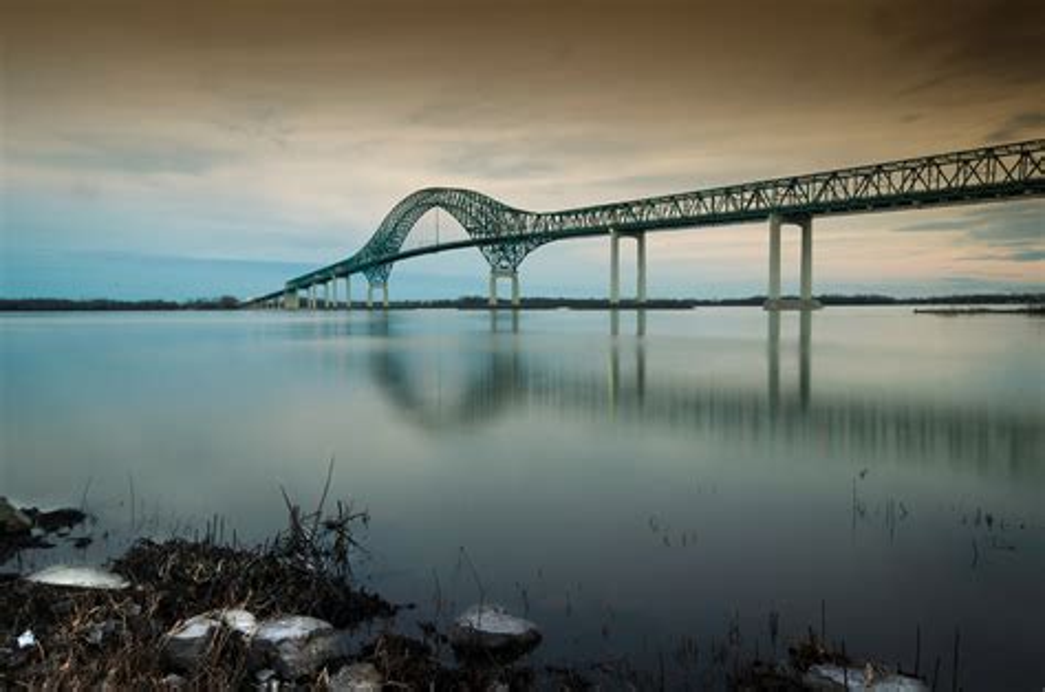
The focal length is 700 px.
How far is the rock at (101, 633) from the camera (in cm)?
493.4
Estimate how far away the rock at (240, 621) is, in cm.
498.8
